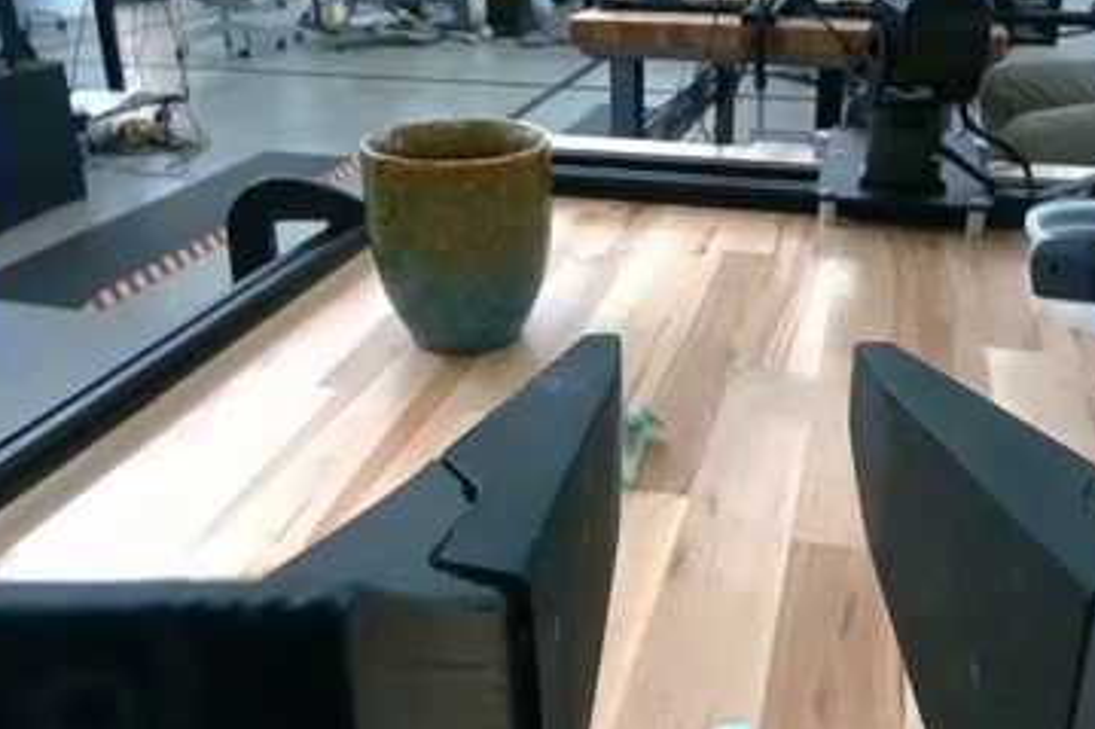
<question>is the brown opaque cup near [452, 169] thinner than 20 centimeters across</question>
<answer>yes</answer>
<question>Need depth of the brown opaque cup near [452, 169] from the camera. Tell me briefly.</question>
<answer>Roughly 49.4 centimeters.</answer>
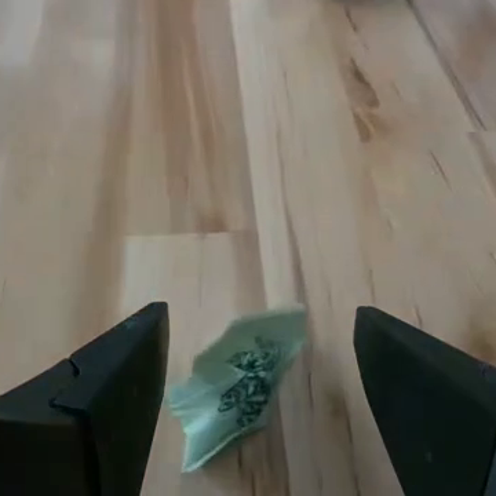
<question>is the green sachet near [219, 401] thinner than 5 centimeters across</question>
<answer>yes</answer>
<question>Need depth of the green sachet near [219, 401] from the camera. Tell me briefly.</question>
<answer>Roughly 11.9 centimeters.</answer>
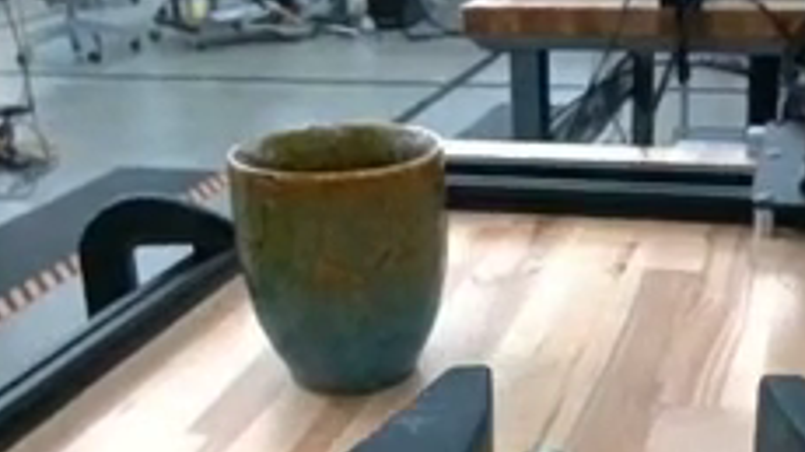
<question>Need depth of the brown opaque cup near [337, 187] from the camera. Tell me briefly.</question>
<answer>Roughly 49.7 centimeters.</answer>
